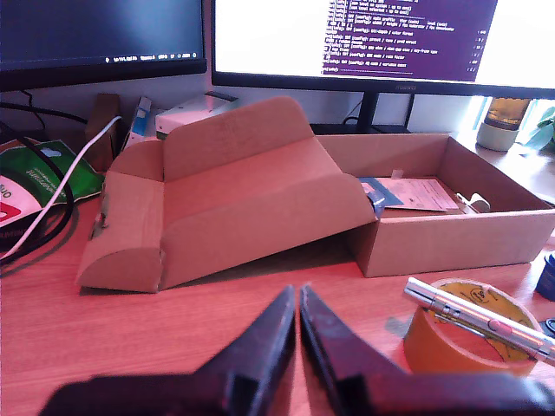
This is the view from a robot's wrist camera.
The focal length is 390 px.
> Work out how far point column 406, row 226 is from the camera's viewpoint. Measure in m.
Somewhere near 0.358 m.
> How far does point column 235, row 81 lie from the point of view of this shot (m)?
It's 0.510 m away.
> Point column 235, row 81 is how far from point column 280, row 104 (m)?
~0.082 m
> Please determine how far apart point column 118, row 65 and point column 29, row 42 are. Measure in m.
About 0.087 m apart.
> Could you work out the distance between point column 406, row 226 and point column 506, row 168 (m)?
Close to 0.431 m.
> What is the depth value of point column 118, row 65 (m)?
Around 0.443 m.
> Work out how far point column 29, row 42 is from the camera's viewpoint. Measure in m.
Close to 0.381 m.
